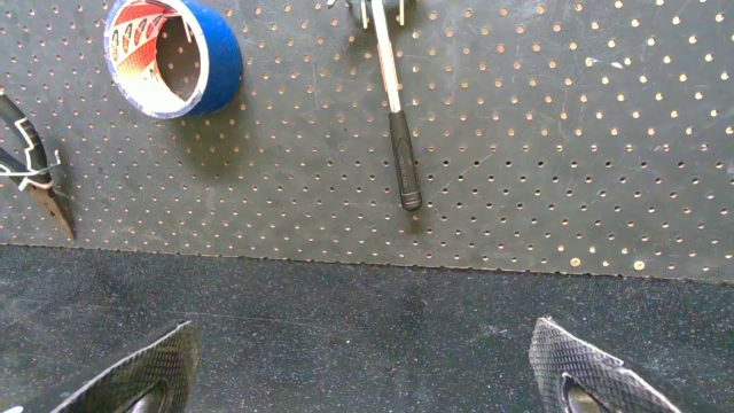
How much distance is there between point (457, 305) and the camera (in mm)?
312

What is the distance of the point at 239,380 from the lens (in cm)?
26.8

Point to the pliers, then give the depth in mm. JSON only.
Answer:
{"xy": [33, 161], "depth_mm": 369}

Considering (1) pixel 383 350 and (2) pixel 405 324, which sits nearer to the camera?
(1) pixel 383 350

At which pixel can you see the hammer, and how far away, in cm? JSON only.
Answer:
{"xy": [393, 103], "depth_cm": 30.1}

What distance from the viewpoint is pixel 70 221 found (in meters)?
0.42

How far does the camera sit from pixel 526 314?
297 mm

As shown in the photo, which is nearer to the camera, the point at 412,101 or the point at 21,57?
the point at 412,101

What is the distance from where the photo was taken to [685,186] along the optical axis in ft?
0.94

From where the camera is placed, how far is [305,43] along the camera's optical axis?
0.993 ft

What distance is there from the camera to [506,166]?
308 millimetres

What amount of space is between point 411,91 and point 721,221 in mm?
263

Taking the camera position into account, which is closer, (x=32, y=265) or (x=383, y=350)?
(x=383, y=350)

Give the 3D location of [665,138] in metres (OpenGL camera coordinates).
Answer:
(0.224, 0.054, -0.277)

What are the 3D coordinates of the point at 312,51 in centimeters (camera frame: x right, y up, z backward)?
(-4.3, 12.9, -30.4)

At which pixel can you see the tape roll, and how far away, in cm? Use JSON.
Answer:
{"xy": [172, 54], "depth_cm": 32.7}

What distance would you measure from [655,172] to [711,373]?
5.58 inches

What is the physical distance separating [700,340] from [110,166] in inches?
20.94

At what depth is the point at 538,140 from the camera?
0.968ft

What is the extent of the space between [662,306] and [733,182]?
106 mm
